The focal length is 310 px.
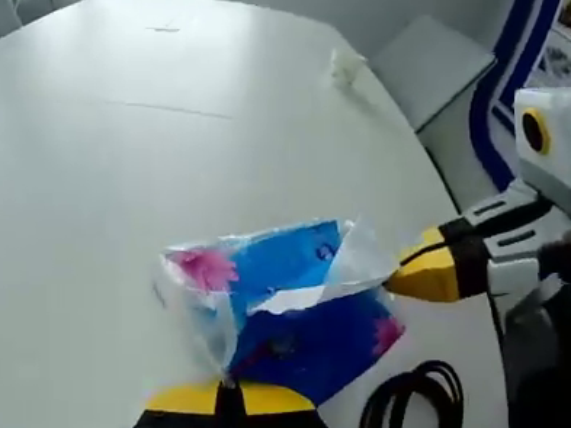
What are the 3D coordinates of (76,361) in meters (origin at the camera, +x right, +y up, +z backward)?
(-0.154, -0.111, -0.173)

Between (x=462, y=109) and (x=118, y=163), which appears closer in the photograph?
(x=118, y=163)

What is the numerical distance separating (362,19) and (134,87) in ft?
5.737

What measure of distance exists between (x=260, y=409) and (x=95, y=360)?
176 mm

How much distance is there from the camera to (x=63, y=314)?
19.2 centimetres

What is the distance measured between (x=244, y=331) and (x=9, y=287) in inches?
9.57

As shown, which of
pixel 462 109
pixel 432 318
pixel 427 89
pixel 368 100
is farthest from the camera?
pixel 462 109

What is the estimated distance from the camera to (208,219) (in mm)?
292

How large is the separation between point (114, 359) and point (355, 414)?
0.640 ft

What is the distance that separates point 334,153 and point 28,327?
41.5 centimetres

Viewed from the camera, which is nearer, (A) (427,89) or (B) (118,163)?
(B) (118,163)

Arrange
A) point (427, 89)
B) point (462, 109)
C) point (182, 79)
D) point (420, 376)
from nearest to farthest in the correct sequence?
1. point (420, 376)
2. point (182, 79)
3. point (427, 89)
4. point (462, 109)

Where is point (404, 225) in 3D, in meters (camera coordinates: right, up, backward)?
(0.150, -0.013, -0.369)

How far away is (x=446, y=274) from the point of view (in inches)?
5.96

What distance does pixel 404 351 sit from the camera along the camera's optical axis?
255mm

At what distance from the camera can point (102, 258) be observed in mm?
235

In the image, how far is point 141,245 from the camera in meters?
0.254

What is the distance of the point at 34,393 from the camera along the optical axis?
14.3 centimetres

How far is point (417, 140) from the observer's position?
54.9 cm

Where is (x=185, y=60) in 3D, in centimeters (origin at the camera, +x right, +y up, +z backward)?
(-18.6, 30.7, -53.0)

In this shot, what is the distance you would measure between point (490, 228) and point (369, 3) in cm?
194.5

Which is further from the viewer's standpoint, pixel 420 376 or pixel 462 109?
pixel 462 109

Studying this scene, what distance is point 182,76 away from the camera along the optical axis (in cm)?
48.0
